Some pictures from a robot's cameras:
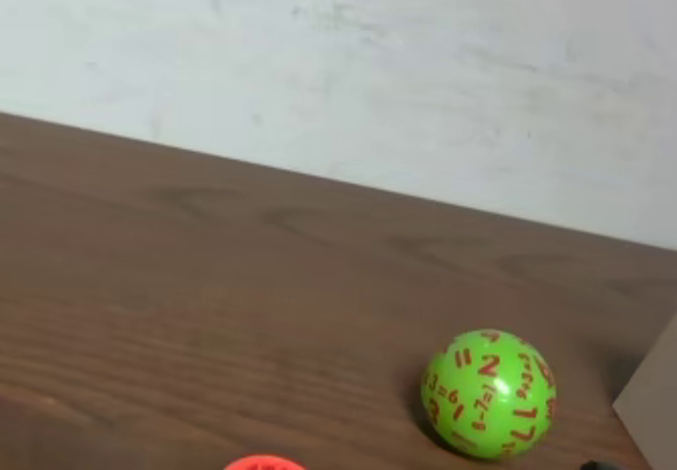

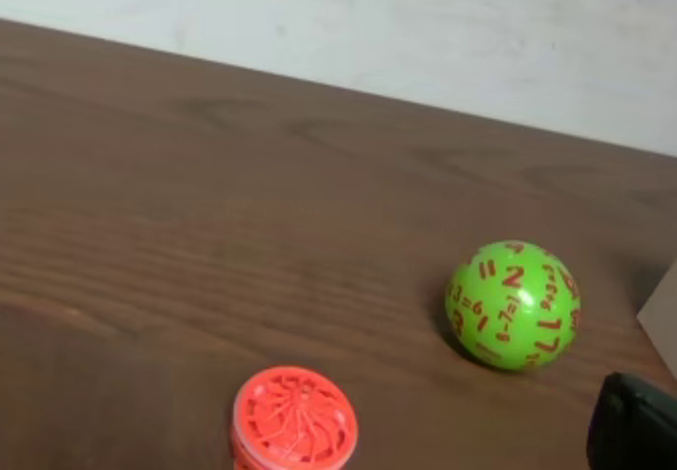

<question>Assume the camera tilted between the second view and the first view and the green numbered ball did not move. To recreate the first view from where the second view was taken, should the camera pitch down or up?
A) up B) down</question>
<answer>A) up</answer>
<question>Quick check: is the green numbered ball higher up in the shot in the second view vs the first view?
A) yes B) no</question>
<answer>A) yes</answer>
